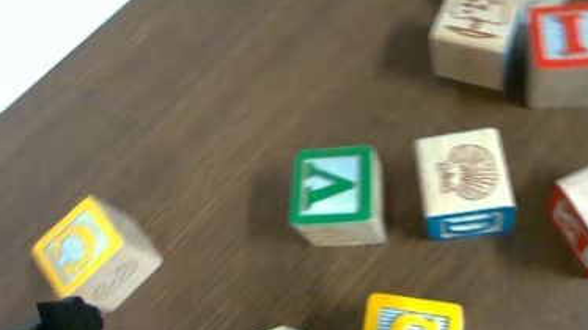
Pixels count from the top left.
Would the yellow cube @ (412, 329) appear on the right or left if this photo were shown mirrored?
A: left
B: right
A
Viewed upside down, would the yellow cube @ (412, 329) look higher in the photo than the green-faced cube @ (337, 209)?
A: no
B: yes
B
